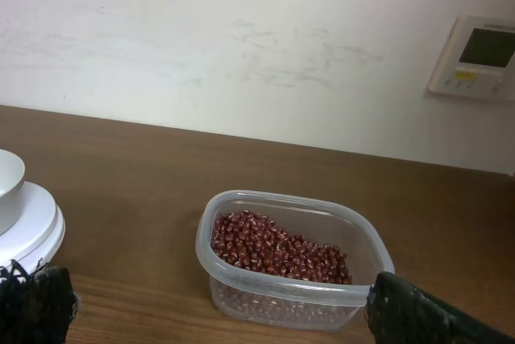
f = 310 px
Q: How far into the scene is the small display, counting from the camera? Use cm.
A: 51.9 cm
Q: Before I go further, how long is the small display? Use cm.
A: 7.9 cm
